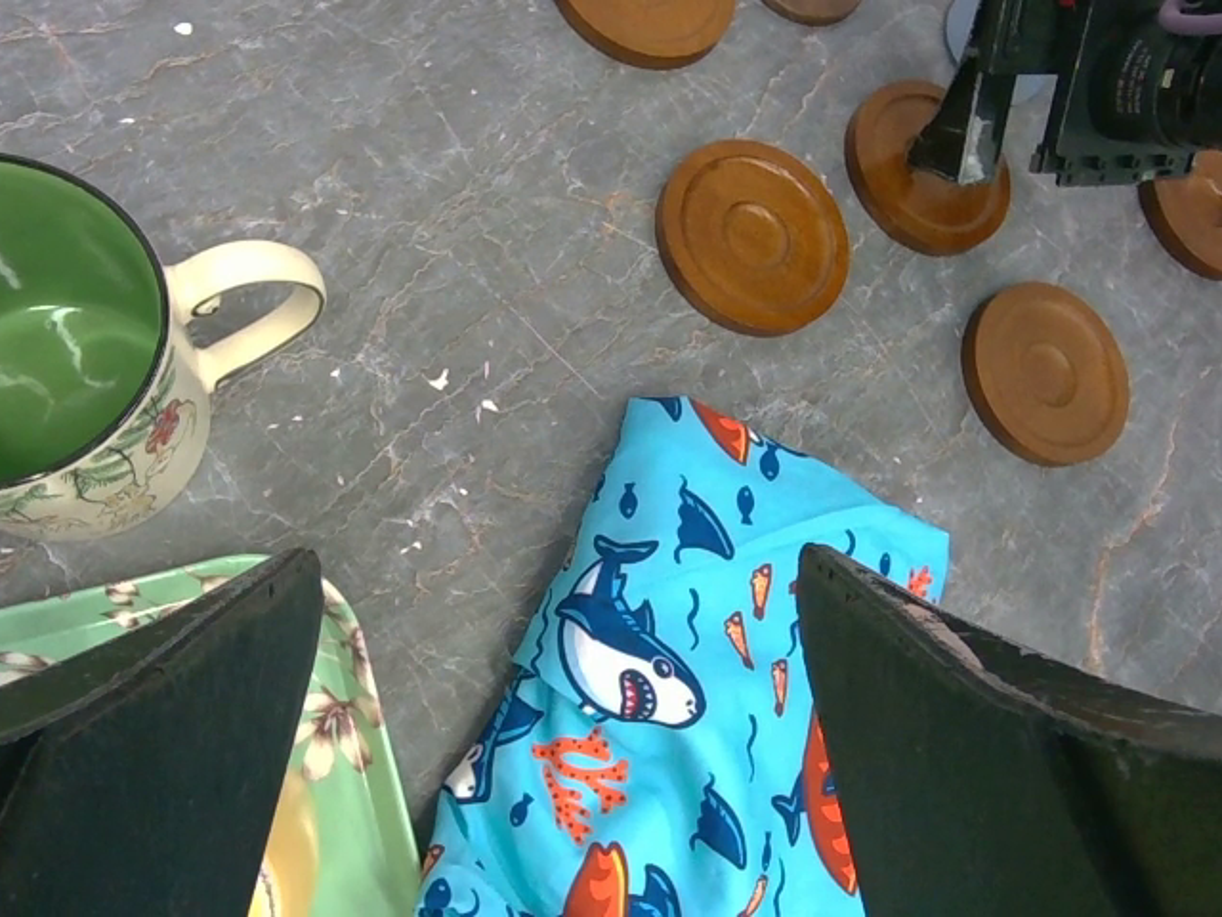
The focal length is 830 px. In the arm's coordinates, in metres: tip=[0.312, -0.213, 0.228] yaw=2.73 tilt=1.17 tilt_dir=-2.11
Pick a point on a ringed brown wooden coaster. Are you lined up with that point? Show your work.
Ringed brown wooden coaster: at (638, 46)
Spot straight below the gripper: (421, 636)
Offset right in the image ≈ 0.102 m
Offset up in the image ≈ 0.307 m
Image right, in the arm's axes = (cos(yaw), sin(yaw)) = (cos(2.73), sin(2.73)) = (-0.916, 0.400)
Image up, in the arm's axes = (-sin(yaw), cos(yaw)) = (-0.400, -0.916)
Move = offset right × image right + offset up × image up = 0.102 × (-0.916, 0.400) + 0.307 × (-0.400, -0.916) = (-0.216, -0.240) m
Goal = tip + move = (0.312, -0.213) + (-0.216, -0.240) = (0.096, -0.453) m
Distance to move = √((-0.216)² + (-0.240)²) = 0.323 m
Lined up (within 0.02 m)? 0.323 ≥ 0.02, so no
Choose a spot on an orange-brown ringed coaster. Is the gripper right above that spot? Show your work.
Orange-brown ringed coaster: at (1043, 363)
Spot straight below the gripper: (421, 636)
Offset right in the image ≈ 0.350 m
Offset up in the image ≈ 0.155 m
Image right, in the arm's axes = (cos(yaw), sin(yaw)) = (cos(2.73), sin(2.73)) = (-0.916, 0.400)
Image up, in the arm's axes = (-sin(yaw), cos(yaw)) = (-0.400, -0.916)
Move = offset right × image right + offset up × image up = 0.350 × (-0.916, 0.400) + 0.155 × (-0.400, -0.916) = (-0.383, -0.002) m
Goal = tip + move = (0.312, -0.213) + (-0.383, -0.002) = (-0.071, -0.215) m
Distance to move = √((-0.383)² + (-0.002)²) = 0.383 m
Lined up (within 0.02 m)? 0.383 ≥ 0.02, so no
